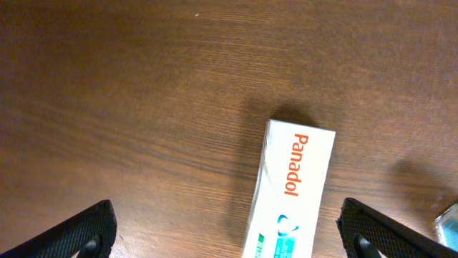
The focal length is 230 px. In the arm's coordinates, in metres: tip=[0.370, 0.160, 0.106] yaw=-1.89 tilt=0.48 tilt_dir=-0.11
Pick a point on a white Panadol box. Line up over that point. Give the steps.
White Panadol box: pixel (298, 144)
Going straight down, the gripper lands at: (243, 168)
Error right in the image ≈ 0.041 m
Error up in the image ≈ 0.024 m
Image right, in the arm's axes = (cos(yaw), sin(yaw)) = (cos(-1.89), sin(-1.89)) = (-0.314, -0.949)
Image up, in the arm's axes = (-sin(yaw), cos(yaw)) = (0.949, -0.314)
Move = error right · image right + error up · image up = 0.041 · (-0.314, -0.949) + 0.024 · (0.949, -0.314) = (0.010, -0.046) m
New position = tip + move = (0.370, 0.160) + (0.010, -0.046) = (0.380, 0.114) m
Length of the move = √(0.010² + (-0.046)²) = 0.047 m
Already lined up (within 0.02 m)? 0.047 ≥ 0.02, so no
